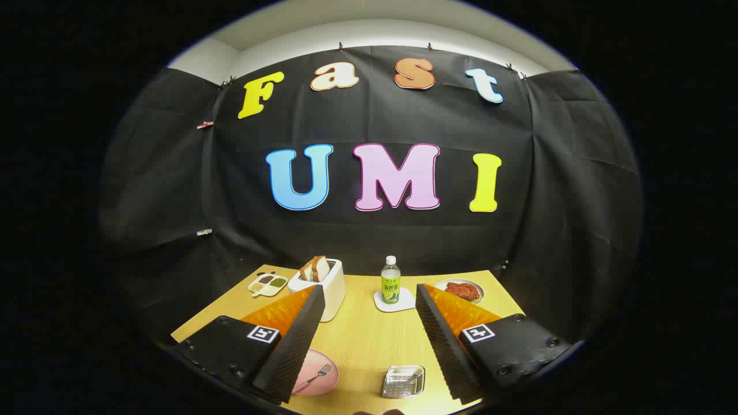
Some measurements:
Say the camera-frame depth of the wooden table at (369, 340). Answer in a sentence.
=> It's 0.416 meters away.
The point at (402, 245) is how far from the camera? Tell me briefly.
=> Depth: 0.834 meters.
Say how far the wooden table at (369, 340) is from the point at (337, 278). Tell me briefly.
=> About 0.257 meters.
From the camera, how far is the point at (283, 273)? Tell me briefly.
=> About 0.807 meters.
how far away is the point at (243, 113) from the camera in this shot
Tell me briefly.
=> Somewhere near 0.694 meters.
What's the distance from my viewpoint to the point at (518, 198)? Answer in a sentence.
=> It's roughly 0.763 meters from the lens.
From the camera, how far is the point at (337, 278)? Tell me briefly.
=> About 0.585 meters.
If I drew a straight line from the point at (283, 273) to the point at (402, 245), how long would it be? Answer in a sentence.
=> That's roughly 0.596 meters.
